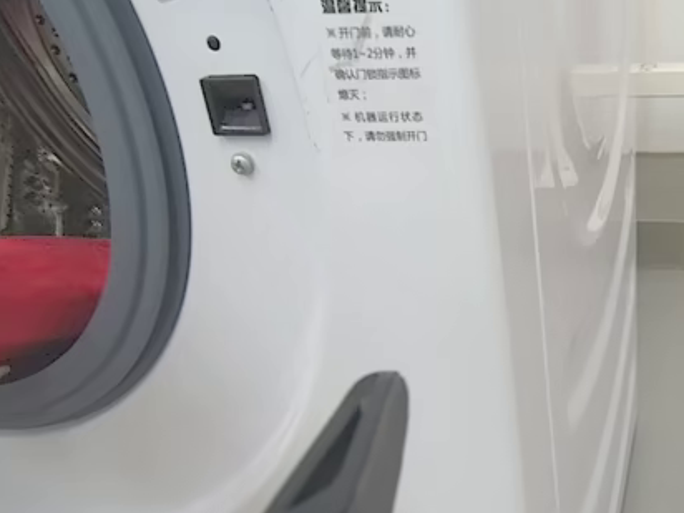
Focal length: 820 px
real distance the spot at (585,158) to the spot at (53,480) = 0.324 m
foreground pick, the spot at (170,475) vs the spot at (151,88) = the spot at (151,88)
the spot at (53,480) camera distance = 0.465 m
the spot at (72,475) depth from viewpoint = 0.457 m
camera-to-spot at (332,160) distance = 0.279 m
lens-to-spot at (472,131) distance = 0.256 m
the spot at (585,158) range from camera = 0.398 m
